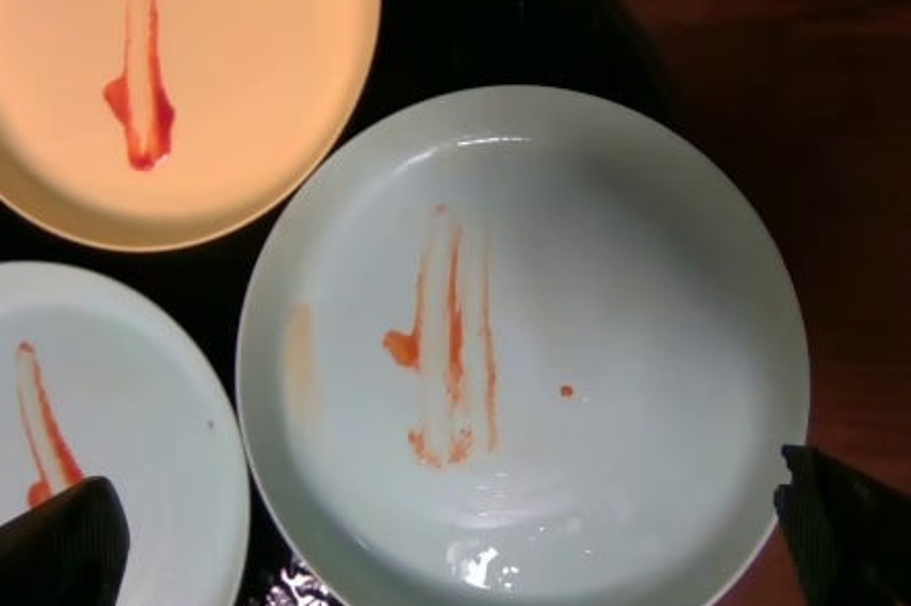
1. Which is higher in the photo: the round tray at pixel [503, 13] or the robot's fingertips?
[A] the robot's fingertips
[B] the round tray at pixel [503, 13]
B
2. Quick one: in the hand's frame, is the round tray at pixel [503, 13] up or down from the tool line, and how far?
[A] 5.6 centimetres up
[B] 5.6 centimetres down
A
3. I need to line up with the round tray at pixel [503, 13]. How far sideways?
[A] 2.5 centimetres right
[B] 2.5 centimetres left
A
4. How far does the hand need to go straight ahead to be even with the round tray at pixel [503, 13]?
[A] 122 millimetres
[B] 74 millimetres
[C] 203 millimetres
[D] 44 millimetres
C
